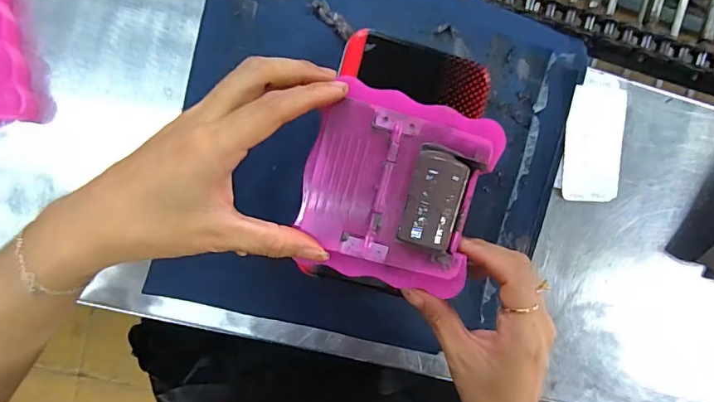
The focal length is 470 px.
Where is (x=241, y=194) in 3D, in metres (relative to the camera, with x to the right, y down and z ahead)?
(-0.060, -0.003, 0.252)

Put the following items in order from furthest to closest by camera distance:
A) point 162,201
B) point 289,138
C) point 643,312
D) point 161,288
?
point 643,312 > point 161,288 > point 289,138 > point 162,201

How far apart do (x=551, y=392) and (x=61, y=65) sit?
49.7cm

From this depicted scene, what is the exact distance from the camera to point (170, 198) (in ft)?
0.762

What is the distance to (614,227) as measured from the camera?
0.412 m

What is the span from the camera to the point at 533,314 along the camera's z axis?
0.265 meters

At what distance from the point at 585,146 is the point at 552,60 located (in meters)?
0.079

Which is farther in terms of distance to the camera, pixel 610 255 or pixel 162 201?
pixel 610 255

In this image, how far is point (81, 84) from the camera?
1.269 feet

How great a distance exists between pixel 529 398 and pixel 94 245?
0.852ft

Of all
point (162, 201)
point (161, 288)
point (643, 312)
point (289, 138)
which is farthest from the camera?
point (643, 312)

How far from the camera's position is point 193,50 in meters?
0.384

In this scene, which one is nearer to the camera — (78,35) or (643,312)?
(78,35)

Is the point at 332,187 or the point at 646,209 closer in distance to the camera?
the point at 332,187

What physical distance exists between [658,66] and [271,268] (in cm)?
39.8

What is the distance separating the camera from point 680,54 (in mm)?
432

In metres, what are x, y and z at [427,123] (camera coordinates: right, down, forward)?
(0.040, -0.043, 0.267)

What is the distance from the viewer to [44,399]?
1112 millimetres

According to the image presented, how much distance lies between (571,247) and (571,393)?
0.136 meters

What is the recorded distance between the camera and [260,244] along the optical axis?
0.817 ft

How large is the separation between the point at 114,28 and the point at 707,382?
2.416 feet

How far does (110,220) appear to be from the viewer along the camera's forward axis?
0.234 meters

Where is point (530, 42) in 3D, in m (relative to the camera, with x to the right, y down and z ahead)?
(0.144, -0.130, 0.395)
